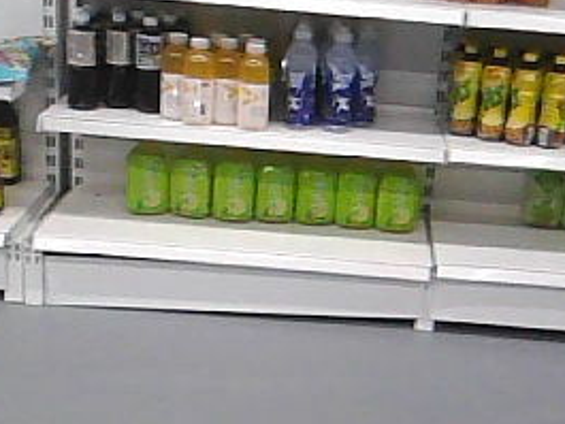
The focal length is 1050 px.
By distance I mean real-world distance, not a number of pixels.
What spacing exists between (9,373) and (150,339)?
312 mm

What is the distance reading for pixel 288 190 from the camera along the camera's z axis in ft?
8.43

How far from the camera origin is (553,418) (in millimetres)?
2083

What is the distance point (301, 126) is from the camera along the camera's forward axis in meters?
2.45

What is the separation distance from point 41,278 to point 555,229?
1272 millimetres

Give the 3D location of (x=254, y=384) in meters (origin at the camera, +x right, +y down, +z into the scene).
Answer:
(-0.058, 0.356, 2.160)

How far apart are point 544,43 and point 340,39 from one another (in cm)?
51.1

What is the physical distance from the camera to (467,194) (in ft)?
8.98

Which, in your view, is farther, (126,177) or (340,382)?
(126,177)

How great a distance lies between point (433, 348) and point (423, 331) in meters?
0.09

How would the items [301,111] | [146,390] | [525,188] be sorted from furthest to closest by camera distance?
[525,188] → [301,111] → [146,390]

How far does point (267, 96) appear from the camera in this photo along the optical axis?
2367 millimetres

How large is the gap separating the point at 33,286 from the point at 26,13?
0.70 metres

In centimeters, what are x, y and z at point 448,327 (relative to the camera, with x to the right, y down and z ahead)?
(39.4, 27.5, 247.4)

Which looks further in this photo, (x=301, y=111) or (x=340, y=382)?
(x=301, y=111)

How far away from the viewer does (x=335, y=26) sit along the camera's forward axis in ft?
8.00

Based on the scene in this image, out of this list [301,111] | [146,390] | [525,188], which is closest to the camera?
[146,390]

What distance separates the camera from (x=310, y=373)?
2.21m

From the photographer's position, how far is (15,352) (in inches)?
88.25

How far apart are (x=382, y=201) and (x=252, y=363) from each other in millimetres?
561

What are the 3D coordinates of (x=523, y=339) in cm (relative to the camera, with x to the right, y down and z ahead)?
(56.3, 30.1, 242.2)

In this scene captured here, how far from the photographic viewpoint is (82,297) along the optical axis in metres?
2.48
